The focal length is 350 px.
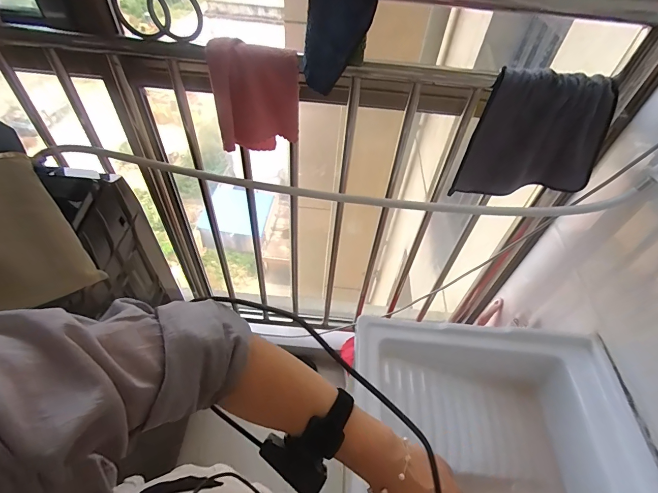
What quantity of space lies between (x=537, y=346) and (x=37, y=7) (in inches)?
48.62

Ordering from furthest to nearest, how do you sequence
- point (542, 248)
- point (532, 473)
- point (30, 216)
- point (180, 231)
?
point (542, 248) → point (180, 231) → point (532, 473) → point (30, 216)

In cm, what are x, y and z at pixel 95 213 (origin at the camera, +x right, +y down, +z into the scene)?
(-50.1, -7.0, 75.8)

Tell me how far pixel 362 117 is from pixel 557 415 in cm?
98.5

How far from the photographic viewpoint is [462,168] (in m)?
0.784

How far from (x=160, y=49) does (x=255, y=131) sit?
8.72 inches

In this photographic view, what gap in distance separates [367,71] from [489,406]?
73.8cm

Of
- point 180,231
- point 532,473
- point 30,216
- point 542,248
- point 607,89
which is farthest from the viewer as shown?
point 542,248

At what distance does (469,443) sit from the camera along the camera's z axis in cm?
72.2

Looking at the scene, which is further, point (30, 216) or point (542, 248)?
point (542, 248)

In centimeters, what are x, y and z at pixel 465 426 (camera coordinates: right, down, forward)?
(28.6, 37.8, 74.1)

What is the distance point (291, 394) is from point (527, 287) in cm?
101.6

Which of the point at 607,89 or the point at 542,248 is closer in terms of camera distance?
the point at 607,89

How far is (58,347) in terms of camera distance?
0.208 m

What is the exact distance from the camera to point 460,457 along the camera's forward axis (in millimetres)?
700

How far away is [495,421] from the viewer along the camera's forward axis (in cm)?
76.0

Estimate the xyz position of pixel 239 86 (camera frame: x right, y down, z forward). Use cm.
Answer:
(-16.1, -28.6, 63.3)

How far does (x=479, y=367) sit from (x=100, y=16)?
1.086 m

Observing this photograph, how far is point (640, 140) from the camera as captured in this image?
2.482ft

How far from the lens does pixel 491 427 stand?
2.462 ft

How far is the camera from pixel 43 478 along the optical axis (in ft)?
0.593

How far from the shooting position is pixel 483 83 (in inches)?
25.02

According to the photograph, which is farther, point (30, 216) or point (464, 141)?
point (464, 141)
